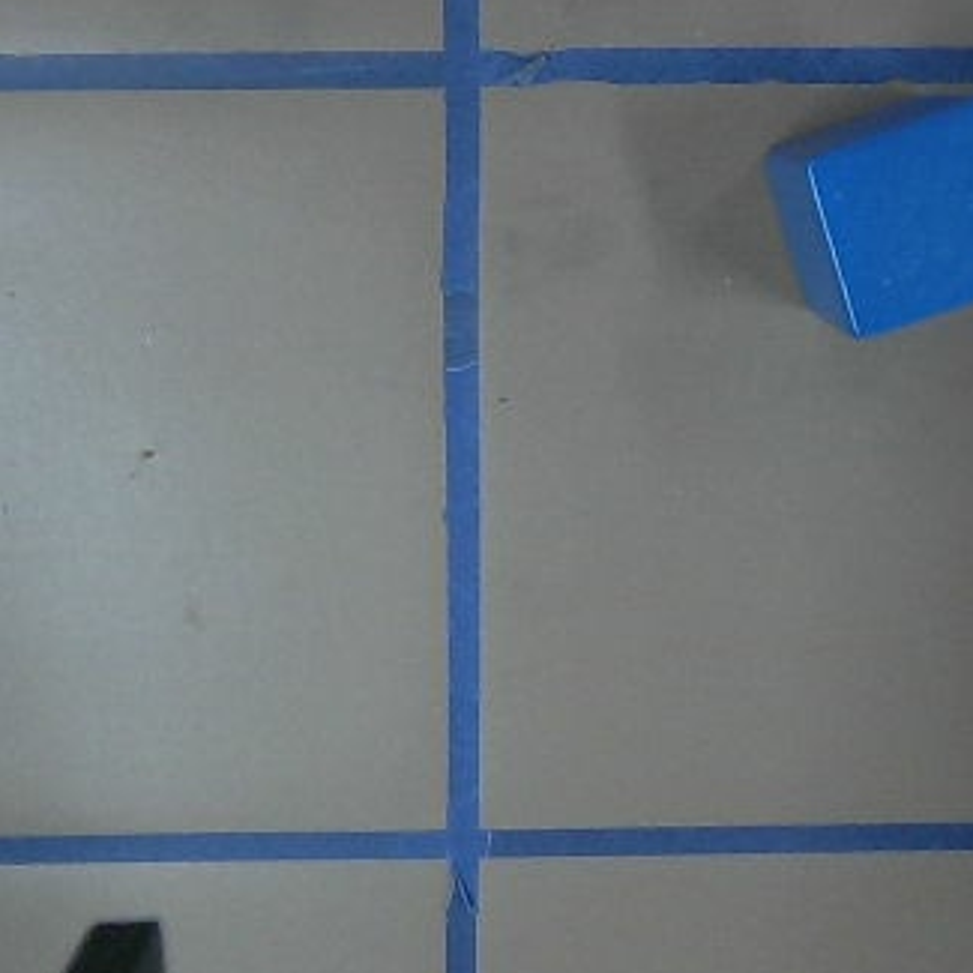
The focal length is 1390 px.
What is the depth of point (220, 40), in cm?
38.5
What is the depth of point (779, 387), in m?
0.413
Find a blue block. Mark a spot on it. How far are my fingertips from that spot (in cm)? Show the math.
Where the fingertips would meet: pixel (578, 944), depth ≈ 16.0 cm
Blue block: pixel (899, 202), depth ≈ 34.9 cm
Forward = object depth - fingertip depth = 34.9 - 16.0 = 18.9 cm
Right of the fingertips ≈ 9.4 cm
Down from the fingertips ≈ -11.8 cm
Straight-line distance = sqrt(forward^2 + right^2 + down^2) = sqrt(18.9^2 + 9.4^2 + (-11.8)^2) = 24.2 cm
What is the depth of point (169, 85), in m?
0.388
